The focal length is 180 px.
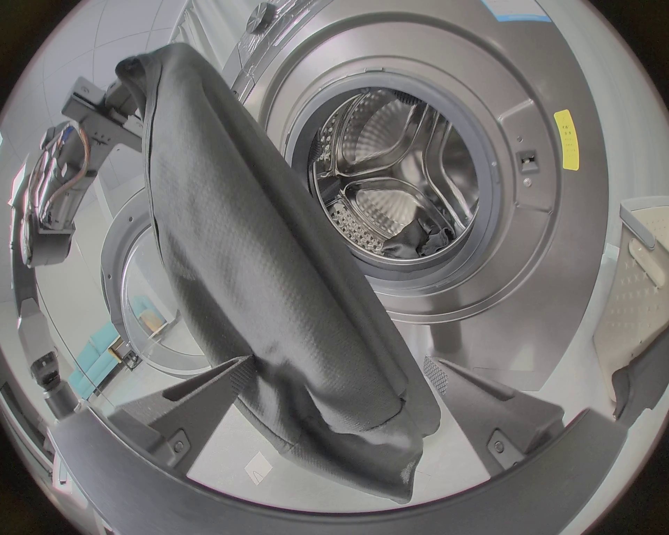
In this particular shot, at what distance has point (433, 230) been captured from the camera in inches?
16.11

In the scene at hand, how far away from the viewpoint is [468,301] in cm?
23.0

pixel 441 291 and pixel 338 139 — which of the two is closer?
pixel 441 291

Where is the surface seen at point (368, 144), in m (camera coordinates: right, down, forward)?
(0.094, -0.347, 0.448)

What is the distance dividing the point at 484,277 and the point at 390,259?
190 millimetres

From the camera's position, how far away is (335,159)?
0.523 meters

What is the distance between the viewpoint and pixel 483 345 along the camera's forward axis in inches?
9.48

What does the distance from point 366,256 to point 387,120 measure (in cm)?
36.4

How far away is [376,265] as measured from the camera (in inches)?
14.51

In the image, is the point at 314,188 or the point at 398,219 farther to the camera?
the point at 398,219

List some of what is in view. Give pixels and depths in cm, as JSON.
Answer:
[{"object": "dark cloth", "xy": [418, 239], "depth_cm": 37.7}]

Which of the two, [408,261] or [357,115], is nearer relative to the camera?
[408,261]

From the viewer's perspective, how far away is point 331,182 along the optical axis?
20.27 inches

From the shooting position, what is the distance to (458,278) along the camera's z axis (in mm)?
218

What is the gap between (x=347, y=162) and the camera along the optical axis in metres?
0.518

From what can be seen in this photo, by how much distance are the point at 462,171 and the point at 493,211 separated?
30.2 centimetres

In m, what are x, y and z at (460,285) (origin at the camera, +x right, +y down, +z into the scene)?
(0.179, 0.025, 0.226)

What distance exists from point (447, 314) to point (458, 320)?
1.9 centimetres
